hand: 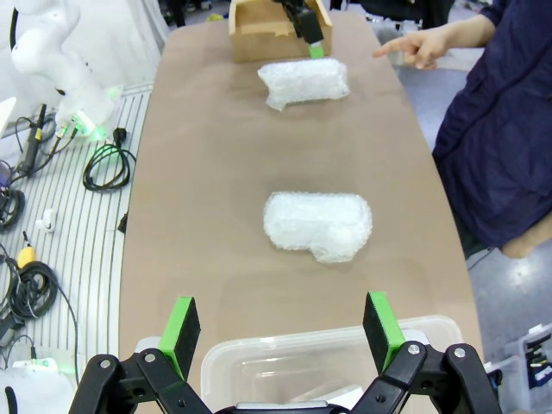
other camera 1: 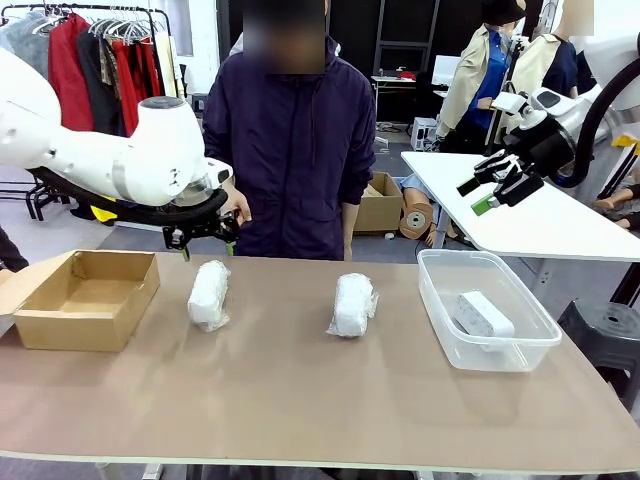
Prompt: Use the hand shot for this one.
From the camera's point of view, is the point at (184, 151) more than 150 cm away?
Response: No.

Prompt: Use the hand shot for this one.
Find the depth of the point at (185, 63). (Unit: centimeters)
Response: 74

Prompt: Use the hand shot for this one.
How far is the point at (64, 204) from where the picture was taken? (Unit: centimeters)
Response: 73

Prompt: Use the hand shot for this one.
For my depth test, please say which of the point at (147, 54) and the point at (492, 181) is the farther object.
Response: point at (147, 54)

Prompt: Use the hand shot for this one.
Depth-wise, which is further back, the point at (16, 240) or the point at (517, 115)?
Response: point at (16, 240)

